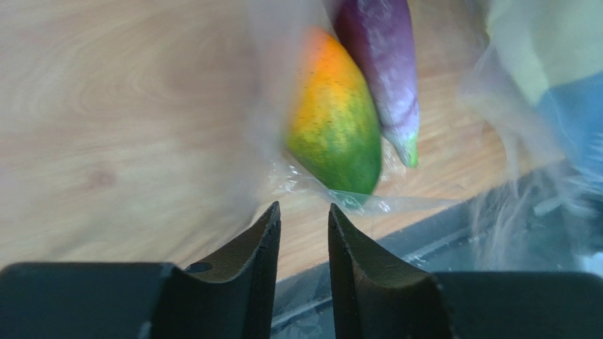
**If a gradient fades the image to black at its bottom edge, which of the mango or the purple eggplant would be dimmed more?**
The mango

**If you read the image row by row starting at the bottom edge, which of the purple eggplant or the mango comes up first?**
The mango

